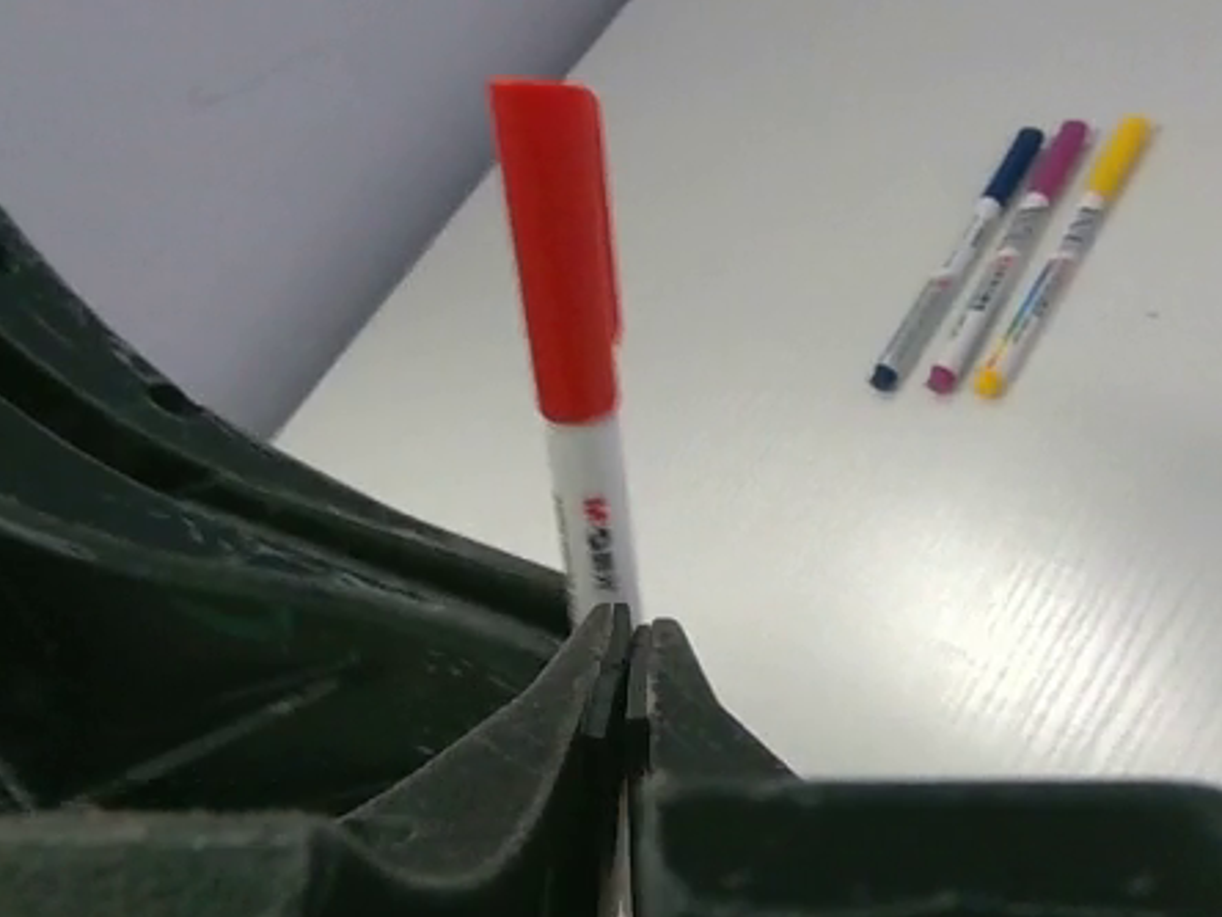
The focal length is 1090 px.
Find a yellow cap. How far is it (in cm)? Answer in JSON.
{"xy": [1129, 141], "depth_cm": 44.8}
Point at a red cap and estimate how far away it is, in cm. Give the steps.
Pixel: (549, 122)
Opposite edges: (542, 83), (584, 419)
Span in the image = sqrt((584 - 542)^2 + (419 - 83)^2) = 339 px
Real span ≈ 4.1 cm
Depth = focal length * real span / span in the image = 1090 * 4.1 / 339 = 13.2 cm
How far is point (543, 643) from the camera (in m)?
0.158
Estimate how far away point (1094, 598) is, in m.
0.356
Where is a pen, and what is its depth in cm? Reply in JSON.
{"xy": [934, 301], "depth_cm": 45.4}
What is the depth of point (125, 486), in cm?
14.5
